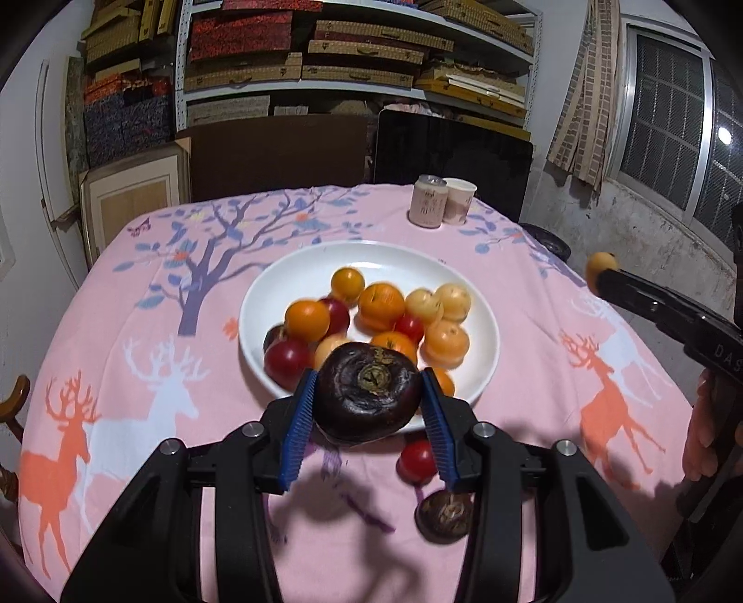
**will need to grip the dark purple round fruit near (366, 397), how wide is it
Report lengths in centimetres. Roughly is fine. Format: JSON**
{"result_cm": 4}

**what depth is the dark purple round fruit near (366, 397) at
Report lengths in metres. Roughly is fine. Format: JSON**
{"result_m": 0.10}

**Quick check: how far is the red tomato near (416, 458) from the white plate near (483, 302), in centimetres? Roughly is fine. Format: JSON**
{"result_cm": 19}

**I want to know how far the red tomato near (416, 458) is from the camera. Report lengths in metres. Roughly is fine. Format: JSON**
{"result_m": 0.18}

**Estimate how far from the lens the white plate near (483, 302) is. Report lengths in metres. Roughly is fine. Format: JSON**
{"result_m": 0.30}

